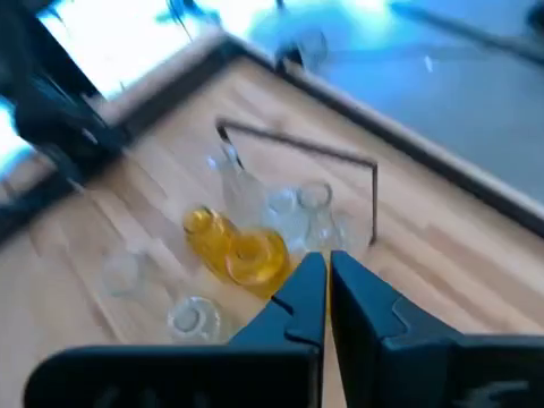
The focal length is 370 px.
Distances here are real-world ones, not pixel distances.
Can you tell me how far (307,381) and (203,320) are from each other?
0.362 m

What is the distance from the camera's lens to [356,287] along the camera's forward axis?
7.9 centimetres

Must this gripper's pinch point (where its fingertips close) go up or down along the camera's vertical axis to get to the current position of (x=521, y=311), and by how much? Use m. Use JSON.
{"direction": "down", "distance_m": 0.111}

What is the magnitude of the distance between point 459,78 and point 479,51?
21.1 centimetres

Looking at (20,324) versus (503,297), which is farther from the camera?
(20,324)

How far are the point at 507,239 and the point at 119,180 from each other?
63.6 cm

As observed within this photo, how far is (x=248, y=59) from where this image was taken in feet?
2.536

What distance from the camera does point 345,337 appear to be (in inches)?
3.22

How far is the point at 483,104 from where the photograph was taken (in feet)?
5.225

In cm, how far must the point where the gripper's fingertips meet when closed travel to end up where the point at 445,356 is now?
7.0

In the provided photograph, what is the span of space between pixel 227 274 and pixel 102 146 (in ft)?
1.376

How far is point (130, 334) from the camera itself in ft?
1.747

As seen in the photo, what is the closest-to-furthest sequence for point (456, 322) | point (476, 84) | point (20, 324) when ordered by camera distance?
point (456, 322) < point (20, 324) < point (476, 84)

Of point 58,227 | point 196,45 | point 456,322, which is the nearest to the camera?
point 456,322

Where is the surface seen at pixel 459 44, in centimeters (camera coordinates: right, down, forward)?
(95.1, -80.8, 180.8)

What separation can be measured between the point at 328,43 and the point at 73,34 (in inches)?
56.80

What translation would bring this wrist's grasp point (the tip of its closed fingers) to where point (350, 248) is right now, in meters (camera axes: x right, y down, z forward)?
(0.084, 0.038, 0.352)

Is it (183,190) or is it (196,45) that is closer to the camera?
(183,190)

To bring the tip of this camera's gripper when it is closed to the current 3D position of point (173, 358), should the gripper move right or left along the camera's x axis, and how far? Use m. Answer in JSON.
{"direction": "left", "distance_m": 0.025}

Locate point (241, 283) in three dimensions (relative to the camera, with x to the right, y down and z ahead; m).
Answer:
(-0.032, 0.087, 0.402)

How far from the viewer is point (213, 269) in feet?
1.476

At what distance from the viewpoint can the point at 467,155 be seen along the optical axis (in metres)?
1.484

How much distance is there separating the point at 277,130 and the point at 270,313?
23.92 inches

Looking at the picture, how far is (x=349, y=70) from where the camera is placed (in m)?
1.903

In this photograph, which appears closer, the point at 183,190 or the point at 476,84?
the point at 183,190

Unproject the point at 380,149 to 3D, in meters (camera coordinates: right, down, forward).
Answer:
(0.175, -0.088, 0.584)

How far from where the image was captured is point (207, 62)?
31.00 inches
